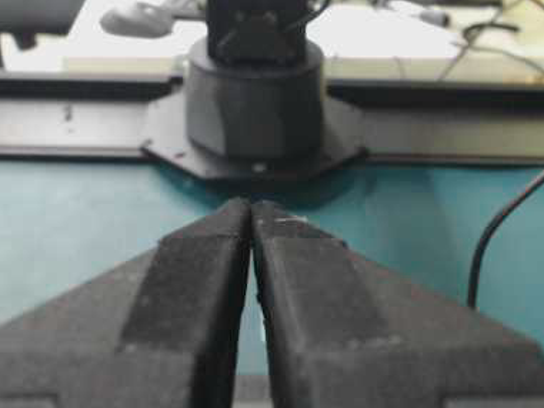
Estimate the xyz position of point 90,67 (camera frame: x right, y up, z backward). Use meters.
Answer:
(-0.210, 0.158, -1.075)

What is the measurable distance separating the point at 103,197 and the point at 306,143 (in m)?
0.166

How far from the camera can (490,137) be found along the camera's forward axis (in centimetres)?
84.3

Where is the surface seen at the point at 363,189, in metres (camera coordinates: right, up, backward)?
(0.074, 0.012, -0.748)

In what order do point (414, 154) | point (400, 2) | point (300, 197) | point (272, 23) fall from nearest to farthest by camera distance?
point (272, 23) < point (300, 197) < point (414, 154) < point (400, 2)

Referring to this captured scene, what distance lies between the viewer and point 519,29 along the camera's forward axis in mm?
1161

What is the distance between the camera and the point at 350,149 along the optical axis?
2.514 feet

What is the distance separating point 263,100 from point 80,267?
182 mm

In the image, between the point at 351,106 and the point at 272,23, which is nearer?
the point at 272,23

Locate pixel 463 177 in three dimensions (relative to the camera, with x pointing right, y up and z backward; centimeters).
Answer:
(15.9, 2.2, -77.3)

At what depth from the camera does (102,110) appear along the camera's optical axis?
872 millimetres

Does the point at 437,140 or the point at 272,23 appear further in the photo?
the point at 437,140

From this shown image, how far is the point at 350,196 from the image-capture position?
0.738m

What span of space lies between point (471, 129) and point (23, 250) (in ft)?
1.393

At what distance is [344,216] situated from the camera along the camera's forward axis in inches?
27.98

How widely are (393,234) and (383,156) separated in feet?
0.397

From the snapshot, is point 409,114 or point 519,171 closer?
point 519,171

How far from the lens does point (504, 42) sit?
44.48 inches

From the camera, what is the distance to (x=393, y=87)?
0.894 meters

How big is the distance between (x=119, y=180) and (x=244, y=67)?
15.0cm

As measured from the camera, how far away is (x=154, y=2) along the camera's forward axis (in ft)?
4.022

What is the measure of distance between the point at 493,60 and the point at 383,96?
0.242 meters

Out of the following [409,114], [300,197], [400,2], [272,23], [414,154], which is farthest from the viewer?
[400,2]
